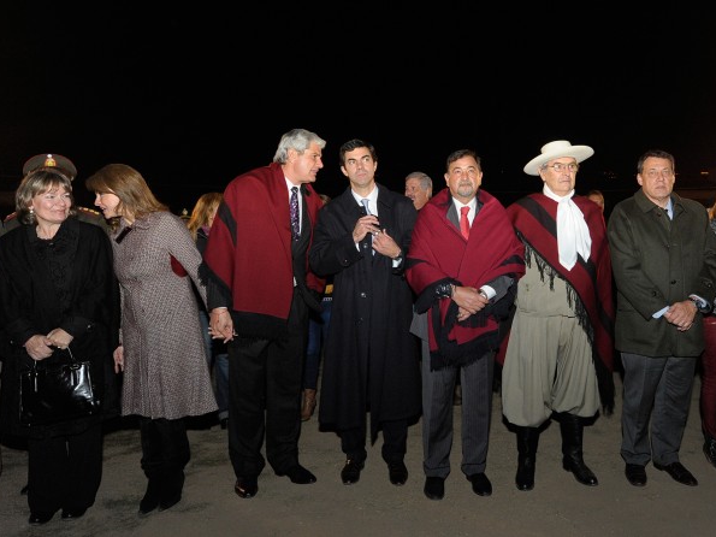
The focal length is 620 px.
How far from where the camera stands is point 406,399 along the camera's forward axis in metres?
4.13

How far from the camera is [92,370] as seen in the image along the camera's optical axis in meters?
3.57

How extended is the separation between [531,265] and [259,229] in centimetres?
175

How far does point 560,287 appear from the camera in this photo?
3.91m

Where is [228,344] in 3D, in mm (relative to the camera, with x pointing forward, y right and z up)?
(3977, -837, -492)

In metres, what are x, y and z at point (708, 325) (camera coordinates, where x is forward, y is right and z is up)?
(4.29, 2.44, -0.40)

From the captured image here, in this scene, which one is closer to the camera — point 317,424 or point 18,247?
point 18,247

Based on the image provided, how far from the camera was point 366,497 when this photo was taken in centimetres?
388

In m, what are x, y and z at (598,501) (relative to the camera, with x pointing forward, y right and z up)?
(3.77, 1.47, -1.42)

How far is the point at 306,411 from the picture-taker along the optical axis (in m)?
5.44

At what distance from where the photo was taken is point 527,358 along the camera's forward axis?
397 centimetres

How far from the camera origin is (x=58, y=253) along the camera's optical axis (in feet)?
11.6

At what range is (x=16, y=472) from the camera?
14.3ft

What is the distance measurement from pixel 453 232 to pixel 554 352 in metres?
1.01

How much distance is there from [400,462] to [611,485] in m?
1.37

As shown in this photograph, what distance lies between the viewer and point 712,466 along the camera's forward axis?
4.26 metres

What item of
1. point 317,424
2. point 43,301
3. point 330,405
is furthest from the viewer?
point 317,424

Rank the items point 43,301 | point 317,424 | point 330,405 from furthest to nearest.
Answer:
point 317,424, point 330,405, point 43,301

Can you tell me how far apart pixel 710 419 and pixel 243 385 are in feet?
10.7

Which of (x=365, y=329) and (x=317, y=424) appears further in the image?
(x=317, y=424)

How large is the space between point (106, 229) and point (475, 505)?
3066 mm

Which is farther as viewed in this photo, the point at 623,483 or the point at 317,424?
the point at 317,424

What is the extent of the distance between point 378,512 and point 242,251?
1.78 m
